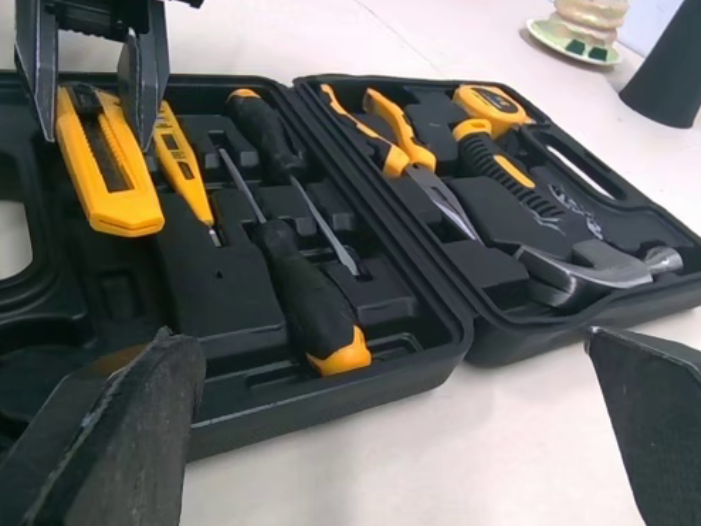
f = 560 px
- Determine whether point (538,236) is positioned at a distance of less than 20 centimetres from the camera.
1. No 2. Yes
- 1
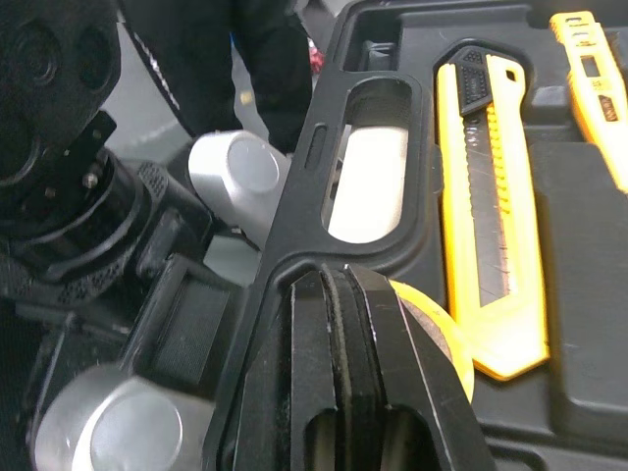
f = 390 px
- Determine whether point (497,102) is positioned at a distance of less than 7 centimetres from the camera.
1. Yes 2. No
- 2
